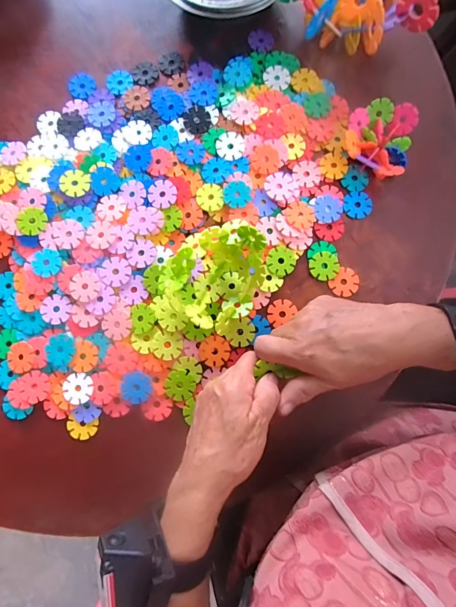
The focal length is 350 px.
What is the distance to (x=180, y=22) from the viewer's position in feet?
1.408

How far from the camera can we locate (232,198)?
15.03 inches

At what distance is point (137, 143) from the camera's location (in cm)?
39.7

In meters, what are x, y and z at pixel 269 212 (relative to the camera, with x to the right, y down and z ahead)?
(0.045, -0.100, 0.385)

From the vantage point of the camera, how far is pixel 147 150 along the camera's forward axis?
1.289 feet

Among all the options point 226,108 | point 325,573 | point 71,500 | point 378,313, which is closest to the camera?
point 325,573

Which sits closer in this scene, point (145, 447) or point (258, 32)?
point (145, 447)

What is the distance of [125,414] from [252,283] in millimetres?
188

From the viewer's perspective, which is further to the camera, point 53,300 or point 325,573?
point 53,300

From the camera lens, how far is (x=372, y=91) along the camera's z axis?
0.444m

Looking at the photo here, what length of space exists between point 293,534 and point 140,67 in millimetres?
508

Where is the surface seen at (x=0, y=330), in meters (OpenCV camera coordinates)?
(-0.245, 0.029, 0.377)

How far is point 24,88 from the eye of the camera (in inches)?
16.61

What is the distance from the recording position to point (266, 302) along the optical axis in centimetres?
37.6

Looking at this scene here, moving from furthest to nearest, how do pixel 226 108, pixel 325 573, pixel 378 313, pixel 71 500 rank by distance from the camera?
pixel 226 108 → pixel 71 500 → pixel 378 313 → pixel 325 573

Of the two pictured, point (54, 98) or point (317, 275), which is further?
point (54, 98)

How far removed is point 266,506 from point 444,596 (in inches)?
7.63

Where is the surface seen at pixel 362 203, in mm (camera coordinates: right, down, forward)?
(150, -111, 390)

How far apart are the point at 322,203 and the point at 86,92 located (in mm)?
309

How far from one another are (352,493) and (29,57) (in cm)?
58.2

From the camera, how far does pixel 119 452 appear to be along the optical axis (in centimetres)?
35.7

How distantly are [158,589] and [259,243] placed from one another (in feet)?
0.913

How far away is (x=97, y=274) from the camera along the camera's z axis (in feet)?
1.215
